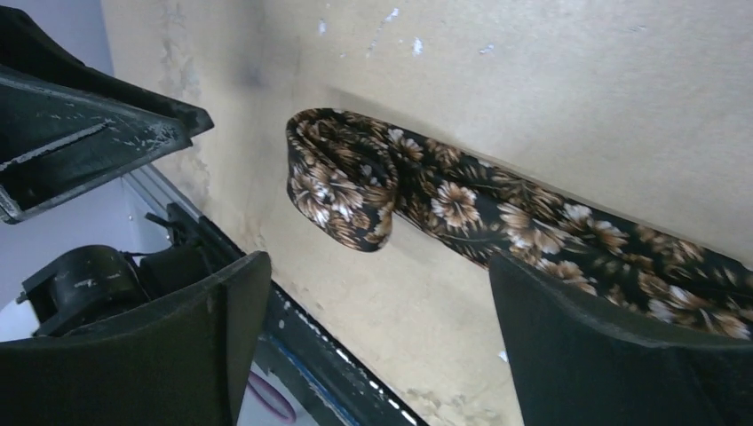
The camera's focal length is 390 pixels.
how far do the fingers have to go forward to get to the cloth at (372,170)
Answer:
~59 mm
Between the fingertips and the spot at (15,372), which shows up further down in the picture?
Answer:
the spot at (15,372)
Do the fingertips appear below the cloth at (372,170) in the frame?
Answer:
yes
